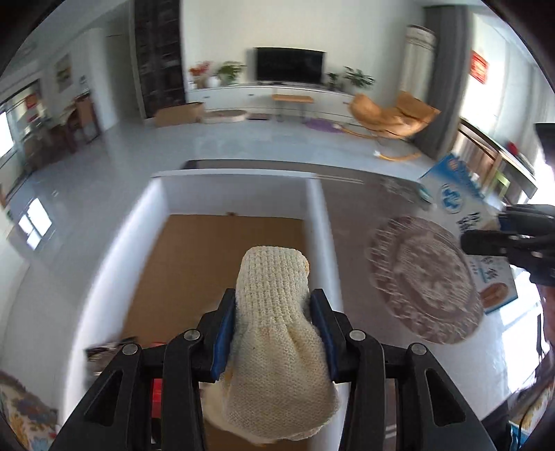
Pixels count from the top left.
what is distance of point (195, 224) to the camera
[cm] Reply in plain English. It's about 41.1 cm away.
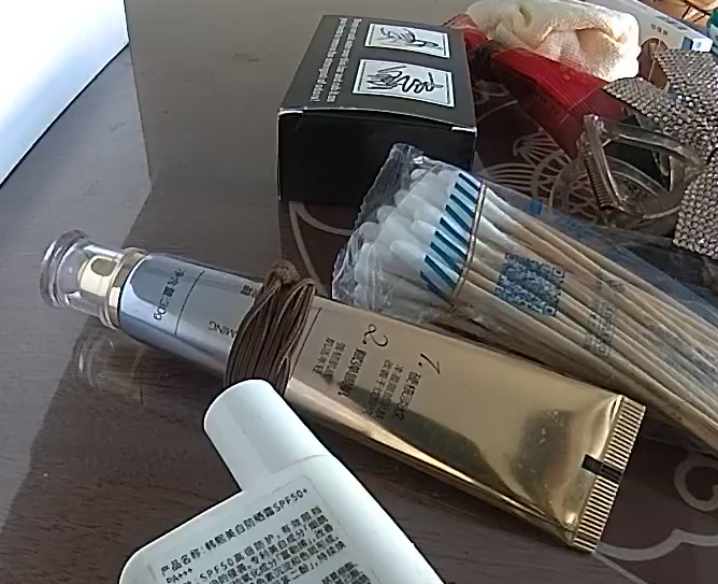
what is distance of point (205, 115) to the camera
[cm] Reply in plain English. It's about 25.4 cm away.
